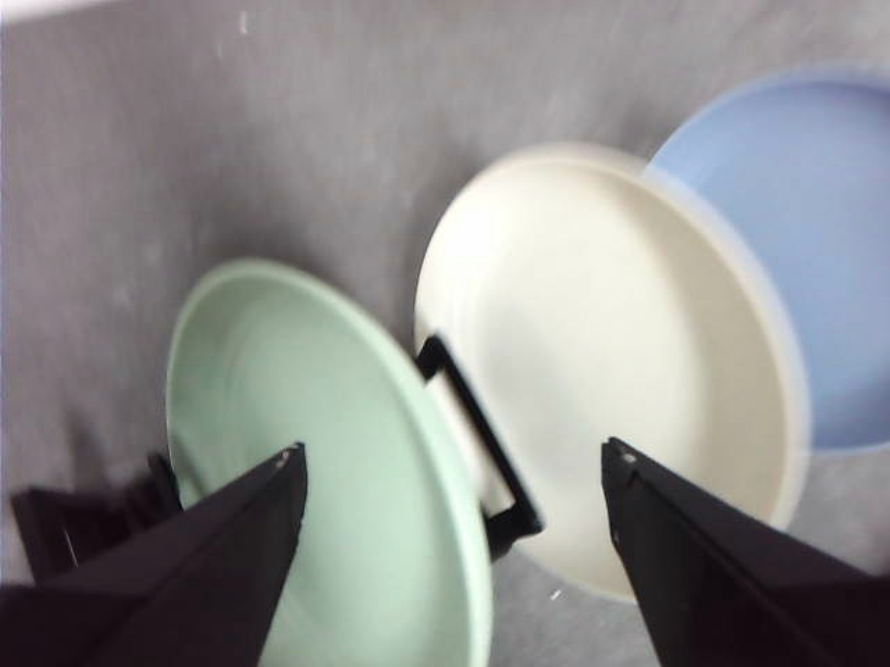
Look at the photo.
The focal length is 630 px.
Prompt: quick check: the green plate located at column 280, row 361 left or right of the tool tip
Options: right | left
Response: left

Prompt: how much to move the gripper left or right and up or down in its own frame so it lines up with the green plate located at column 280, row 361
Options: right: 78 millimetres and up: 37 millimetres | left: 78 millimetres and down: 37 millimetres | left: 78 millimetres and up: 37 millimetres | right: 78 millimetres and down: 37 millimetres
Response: left: 78 millimetres and down: 37 millimetres

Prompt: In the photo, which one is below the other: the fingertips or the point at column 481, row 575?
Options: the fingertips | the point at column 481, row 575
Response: the point at column 481, row 575

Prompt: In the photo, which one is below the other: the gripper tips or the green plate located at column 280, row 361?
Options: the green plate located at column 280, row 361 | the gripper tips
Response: the gripper tips

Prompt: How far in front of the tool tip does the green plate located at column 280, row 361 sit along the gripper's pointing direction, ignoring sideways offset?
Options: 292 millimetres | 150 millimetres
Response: 150 millimetres

